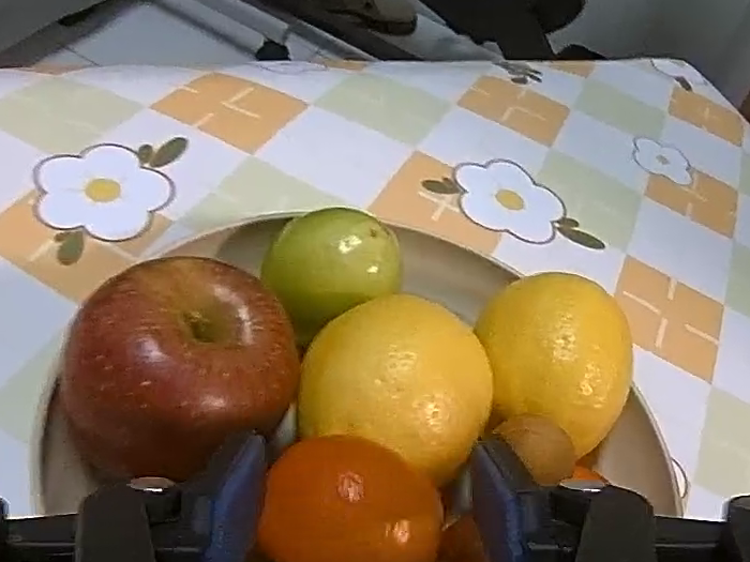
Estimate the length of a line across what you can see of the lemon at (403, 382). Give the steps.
Actual size ≈ 5.3 cm
Opposite edges: (309, 349), (489, 412)
Size in the image = √((489 - 309)² + (412 - 349)²) = 191 px
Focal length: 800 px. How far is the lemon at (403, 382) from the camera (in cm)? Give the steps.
Depth = focal length × actual size / size in the image = 800 × 5.3 / 191 = 22.2 cm
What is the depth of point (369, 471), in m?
0.18
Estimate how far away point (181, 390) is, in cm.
18.8
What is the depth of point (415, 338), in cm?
21.5
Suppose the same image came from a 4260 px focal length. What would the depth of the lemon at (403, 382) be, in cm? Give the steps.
Depth = focal length × actual size / size in the image = 4260 × 5.3 / 191 = 118.2 cm
